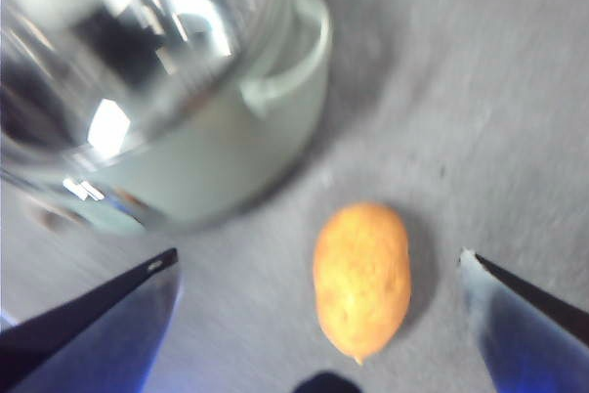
The lid lies ahead of the gripper tips, along the gripper axis, by 28 centimeters.
The left/right displacement of the lid relative to the tool tip is 18 centimeters to the left.
To aim directly at the lid, the end effector must shift, in its own camera frame, up.
